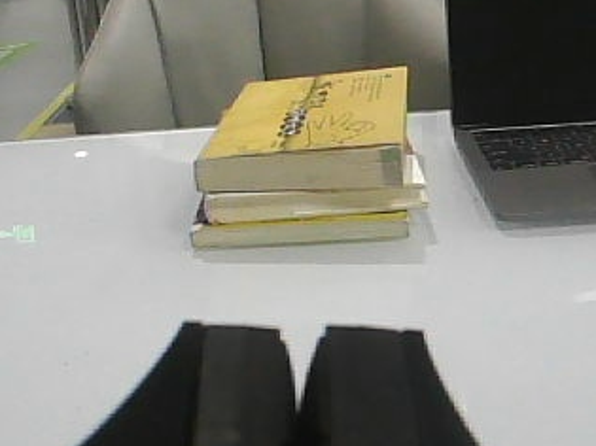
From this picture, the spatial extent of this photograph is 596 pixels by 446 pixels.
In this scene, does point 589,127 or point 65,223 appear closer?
point 65,223

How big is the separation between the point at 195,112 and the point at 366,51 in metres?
0.232

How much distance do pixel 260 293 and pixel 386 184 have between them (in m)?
0.120

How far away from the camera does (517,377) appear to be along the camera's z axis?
478 millimetres

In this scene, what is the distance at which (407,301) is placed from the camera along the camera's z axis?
0.560m

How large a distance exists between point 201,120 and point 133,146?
28.7cm

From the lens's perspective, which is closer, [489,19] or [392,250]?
[392,250]

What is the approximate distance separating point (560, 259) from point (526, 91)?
26.4 cm

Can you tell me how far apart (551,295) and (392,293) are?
0.309ft

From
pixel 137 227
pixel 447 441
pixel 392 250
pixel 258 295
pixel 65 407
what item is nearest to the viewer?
pixel 447 441

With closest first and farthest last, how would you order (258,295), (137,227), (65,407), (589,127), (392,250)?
(65,407)
(258,295)
(392,250)
(137,227)
(589,127)

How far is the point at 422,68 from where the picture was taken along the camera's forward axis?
111.8cm

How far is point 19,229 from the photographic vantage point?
2.344 ft

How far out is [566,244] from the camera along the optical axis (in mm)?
617

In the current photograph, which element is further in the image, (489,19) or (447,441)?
(489,19)

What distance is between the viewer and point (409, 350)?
11.1cm

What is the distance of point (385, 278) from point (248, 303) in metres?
0.089

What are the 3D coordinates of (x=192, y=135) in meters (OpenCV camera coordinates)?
(-0.104, -0.086, 0.906)

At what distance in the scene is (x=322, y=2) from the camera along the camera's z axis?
1.177 m

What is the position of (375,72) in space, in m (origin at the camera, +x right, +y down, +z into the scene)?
(0.067, -0.130, 0.796)

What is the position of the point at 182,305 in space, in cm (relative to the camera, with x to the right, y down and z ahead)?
(-7.2, 5.1, 57.8)

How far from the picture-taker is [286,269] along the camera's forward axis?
2.015 feet

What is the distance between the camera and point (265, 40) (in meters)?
1.197
